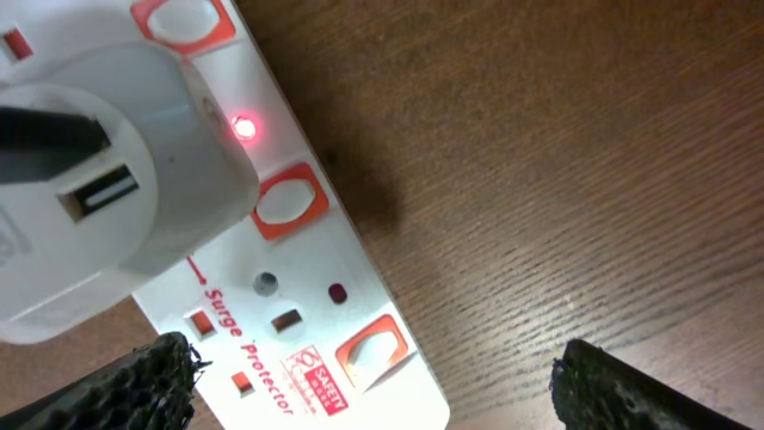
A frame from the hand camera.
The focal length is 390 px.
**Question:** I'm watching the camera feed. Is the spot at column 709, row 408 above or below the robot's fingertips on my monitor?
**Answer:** below

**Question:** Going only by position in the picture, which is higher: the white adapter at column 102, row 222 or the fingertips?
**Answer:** the white adapter at column 102, row 222

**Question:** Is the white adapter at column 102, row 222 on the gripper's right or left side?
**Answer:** left

